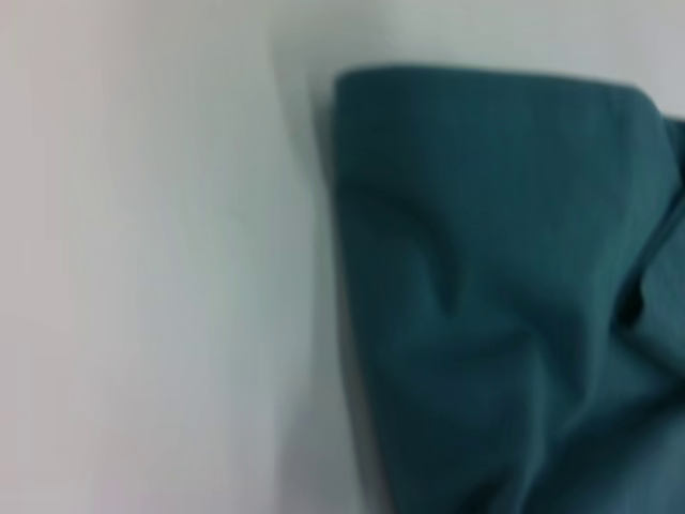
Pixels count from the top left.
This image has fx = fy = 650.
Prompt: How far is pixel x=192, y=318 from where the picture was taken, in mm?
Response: 191 millimeters

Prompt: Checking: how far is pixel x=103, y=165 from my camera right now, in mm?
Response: 184 millimeters

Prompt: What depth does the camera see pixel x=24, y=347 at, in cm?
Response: 16.2 centimeters

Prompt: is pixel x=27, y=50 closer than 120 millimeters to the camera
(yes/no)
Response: No

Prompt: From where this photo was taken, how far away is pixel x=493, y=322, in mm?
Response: 228 millimeters

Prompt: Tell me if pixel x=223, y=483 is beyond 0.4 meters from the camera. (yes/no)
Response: No

